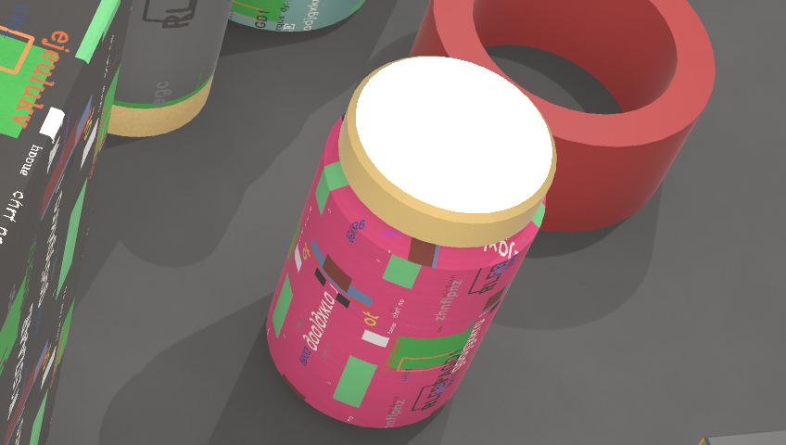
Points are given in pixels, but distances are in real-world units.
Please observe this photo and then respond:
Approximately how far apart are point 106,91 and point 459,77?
142 millimetres

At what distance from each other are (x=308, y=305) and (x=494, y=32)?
18.7cm

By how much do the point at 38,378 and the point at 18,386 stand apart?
39 mm

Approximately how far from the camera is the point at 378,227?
49.5 centimetres

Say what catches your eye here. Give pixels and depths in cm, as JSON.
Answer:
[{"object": "jar", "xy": [409, 239], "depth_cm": 49.4}]

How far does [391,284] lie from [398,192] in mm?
33

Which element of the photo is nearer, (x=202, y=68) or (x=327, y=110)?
(x=202, y=68)

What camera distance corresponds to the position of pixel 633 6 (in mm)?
660

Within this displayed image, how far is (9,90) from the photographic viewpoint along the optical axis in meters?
0.346

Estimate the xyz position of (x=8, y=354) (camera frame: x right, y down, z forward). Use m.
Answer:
(-0.082, 0.028, 0.382)

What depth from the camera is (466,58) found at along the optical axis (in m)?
0.611

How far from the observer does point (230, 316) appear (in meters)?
0.580

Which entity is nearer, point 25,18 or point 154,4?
point 25,18

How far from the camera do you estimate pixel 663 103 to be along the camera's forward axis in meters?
0.621

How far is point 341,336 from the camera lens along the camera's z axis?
1.738ft

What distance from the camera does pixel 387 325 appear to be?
51.8cm

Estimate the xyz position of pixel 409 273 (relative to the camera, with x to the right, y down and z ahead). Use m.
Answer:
(0.005, 0.014, 0.498)

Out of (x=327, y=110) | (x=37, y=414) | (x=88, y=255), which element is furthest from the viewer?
(x=327, y=110)
